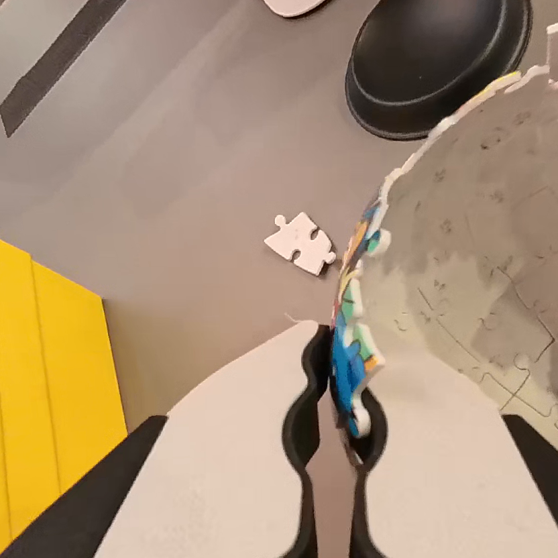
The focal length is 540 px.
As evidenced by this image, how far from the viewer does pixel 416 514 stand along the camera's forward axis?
69mm

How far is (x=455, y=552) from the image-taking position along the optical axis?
0.06 meters

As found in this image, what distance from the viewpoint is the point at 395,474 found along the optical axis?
77mm

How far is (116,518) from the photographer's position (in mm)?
73

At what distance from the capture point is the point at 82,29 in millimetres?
495

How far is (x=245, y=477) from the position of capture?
0.258ft

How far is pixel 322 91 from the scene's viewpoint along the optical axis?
0.31 meters

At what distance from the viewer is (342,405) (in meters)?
0.11
